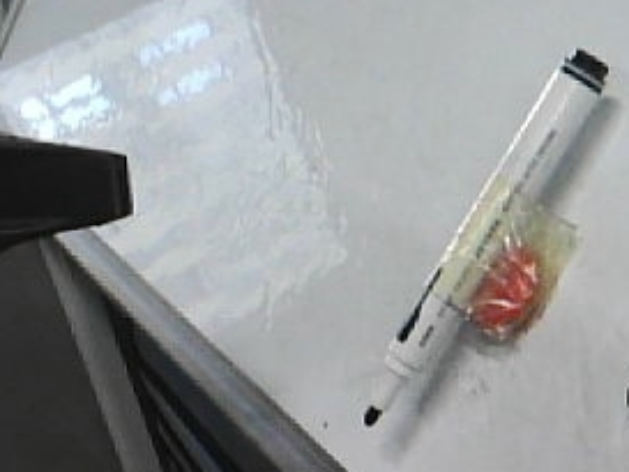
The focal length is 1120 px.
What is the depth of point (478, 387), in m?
0.381
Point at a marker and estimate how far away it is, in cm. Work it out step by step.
Location: (572, 90)
Endpoints: (371, 424), (593, 55)
Apparent size = sqrt((593 - 371)**2 + (424 - 55)**2) = 431 px
Real size ~ 15.0 cm
Distance = focal length * real size / apparent size = 1120 * 15.0 / 431 = 39.0 cm
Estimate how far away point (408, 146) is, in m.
0.453
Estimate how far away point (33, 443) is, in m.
1.167
